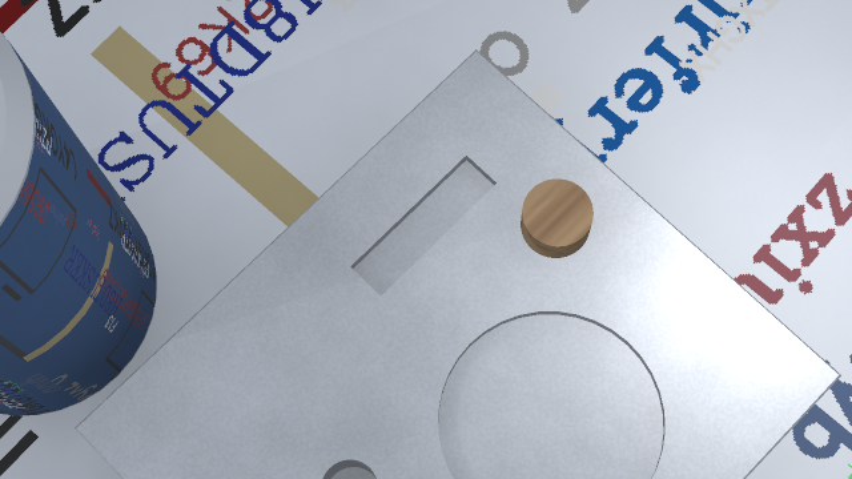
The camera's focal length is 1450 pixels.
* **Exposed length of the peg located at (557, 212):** 1.0 cm
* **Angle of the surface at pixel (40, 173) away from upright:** 0 deg
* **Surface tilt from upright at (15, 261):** 0 deg
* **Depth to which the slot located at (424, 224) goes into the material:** 0.3 cm
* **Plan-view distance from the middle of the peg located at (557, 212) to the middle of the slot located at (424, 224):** 3.2 cm
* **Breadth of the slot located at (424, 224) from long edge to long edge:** 1.0 cm
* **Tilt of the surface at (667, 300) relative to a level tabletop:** 0 deg
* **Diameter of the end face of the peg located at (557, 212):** 1.7 cm
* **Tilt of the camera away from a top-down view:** 17 deg
